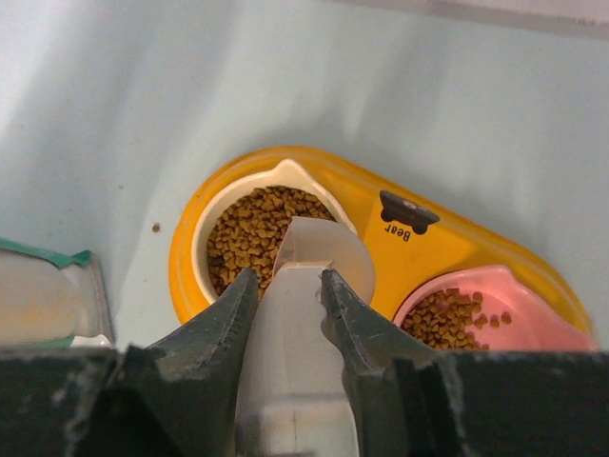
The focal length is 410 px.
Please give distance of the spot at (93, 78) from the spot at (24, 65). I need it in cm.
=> 9.2 centimeters
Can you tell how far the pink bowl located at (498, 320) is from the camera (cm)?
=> 32.3 centimeters
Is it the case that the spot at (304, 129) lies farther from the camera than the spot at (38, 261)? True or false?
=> true
